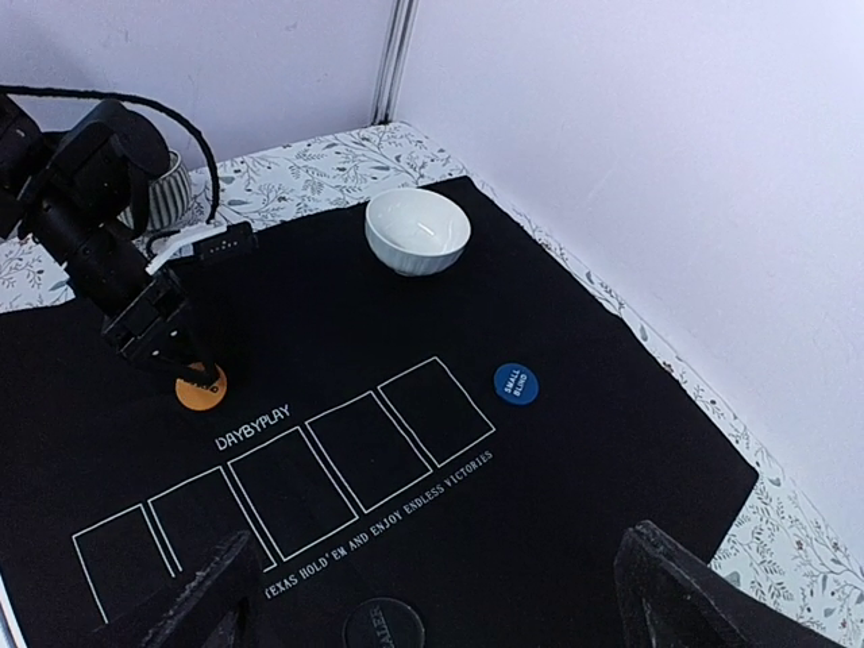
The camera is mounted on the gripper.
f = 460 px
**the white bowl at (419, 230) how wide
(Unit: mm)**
116

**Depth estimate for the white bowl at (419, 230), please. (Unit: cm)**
54

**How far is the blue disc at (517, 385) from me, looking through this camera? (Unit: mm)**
459

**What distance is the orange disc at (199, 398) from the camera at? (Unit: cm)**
37

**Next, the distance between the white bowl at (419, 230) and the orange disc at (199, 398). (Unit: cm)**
31

